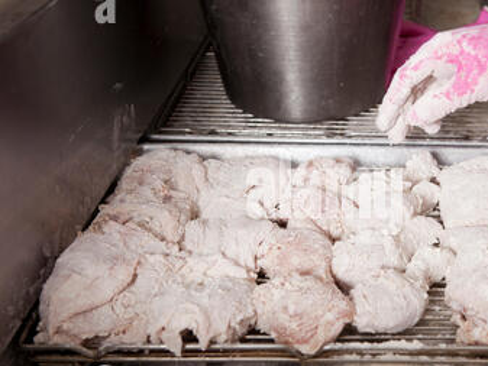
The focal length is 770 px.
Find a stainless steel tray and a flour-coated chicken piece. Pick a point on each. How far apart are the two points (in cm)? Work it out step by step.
Stainless steel tray: at (355, 343), depth ≈ 58.0 cm
Flour-coated chicken piece: at (170, 305), depth ≈ 59.4 cm
Offset in the image plane ≈ 14.5 cm
Depth offset = 59.4 − 58.0 = 1.4 cm
Straight-line distance = √(offset in the image plane² + depth offset²) = √(14.5² + 1.4²) = 14.6 cm
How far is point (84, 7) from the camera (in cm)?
65.4
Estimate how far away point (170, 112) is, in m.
0.83
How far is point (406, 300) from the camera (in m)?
0.60
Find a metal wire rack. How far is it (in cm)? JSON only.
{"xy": [345, 349], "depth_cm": 57.3}
